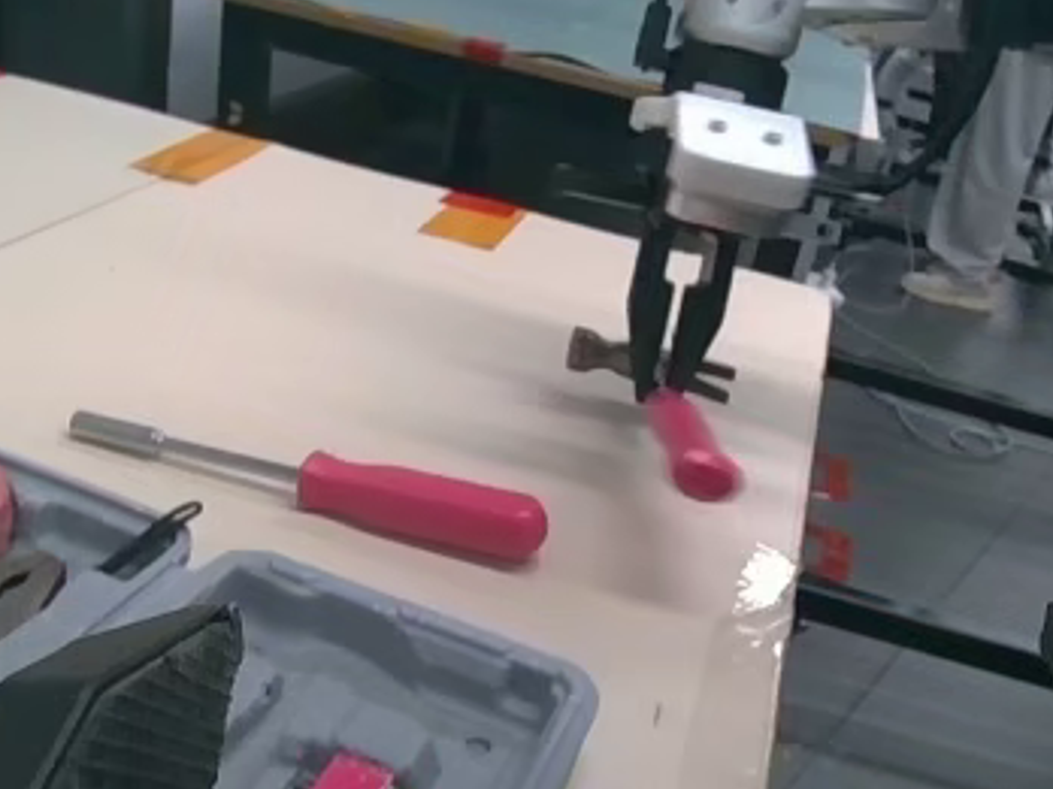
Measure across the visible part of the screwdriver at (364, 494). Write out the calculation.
Physical size ≈ 17.3 cm
Endpoints: (71, 430), (547, 535)
Apparent size = √((547 - 71)² + (535 - 430)²) = 487 px
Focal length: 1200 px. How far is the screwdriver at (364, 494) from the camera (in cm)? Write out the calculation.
Depth = focal length × physical size / apparent size = 1200 × 17.3 / 487 = 42.6 cm
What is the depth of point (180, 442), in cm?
42.0
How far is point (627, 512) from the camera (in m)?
0.455
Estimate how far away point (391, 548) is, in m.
0.403
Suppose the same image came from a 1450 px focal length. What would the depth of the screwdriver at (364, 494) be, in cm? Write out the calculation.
Depth = focal length × physical size / apparent size = 1450 × 17.3 / 487 = 51.5 cm
